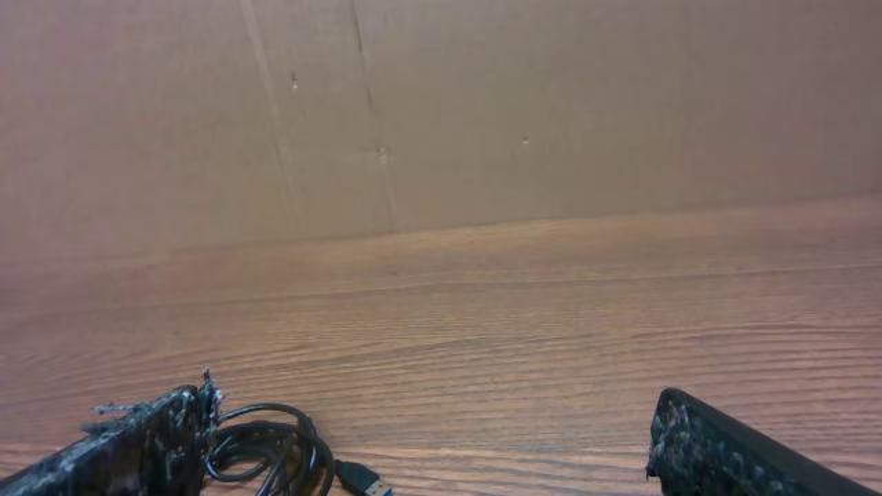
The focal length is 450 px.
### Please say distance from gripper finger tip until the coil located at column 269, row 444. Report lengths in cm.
27.0

